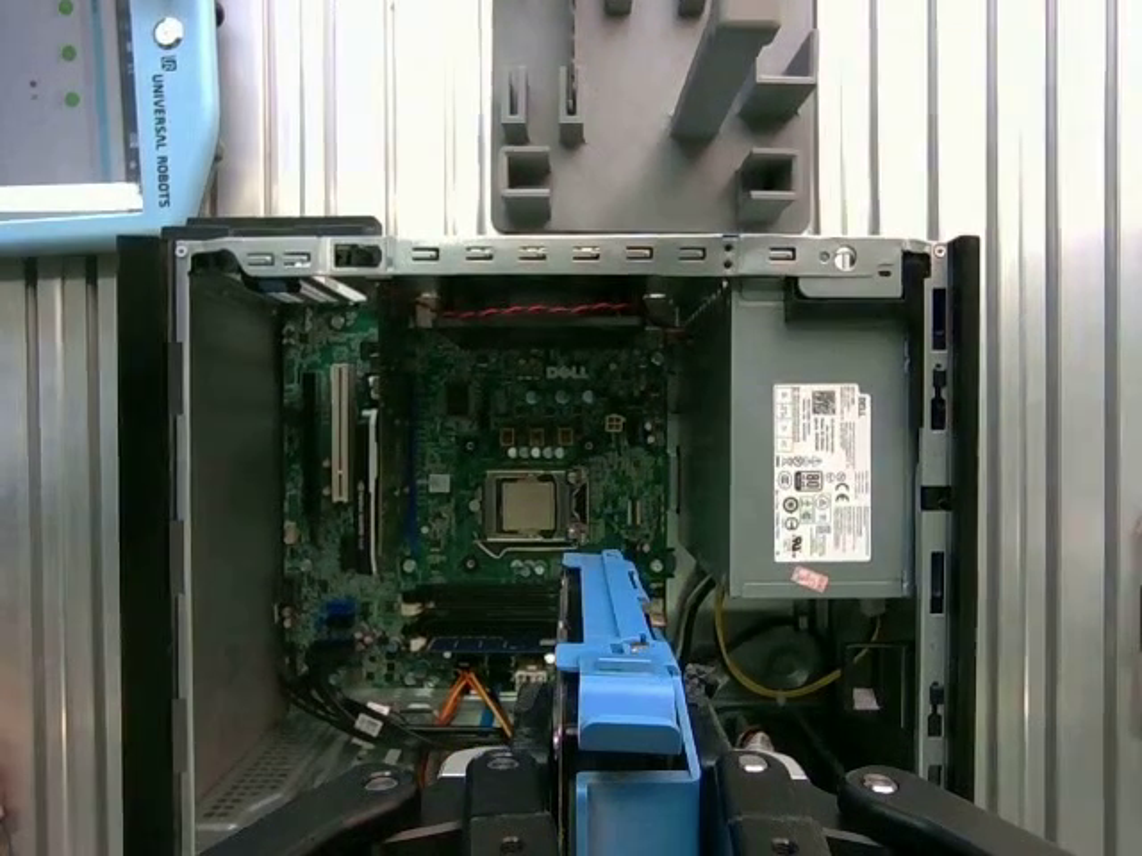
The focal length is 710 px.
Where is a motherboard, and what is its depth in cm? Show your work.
Location: (454, 462)
Edges: (284, 495), (667, 500)
Size in pixels = sqrt((667 - 284)**2 + (500 - 495)**2) = 383 px
True size ~ 24.2 cm
Depth = focal length * true size / size in pixels = 710 * 24.2 / 383 = 44.9 cm
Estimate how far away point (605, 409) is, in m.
0.45
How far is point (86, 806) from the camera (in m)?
0.47
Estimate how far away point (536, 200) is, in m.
0.42
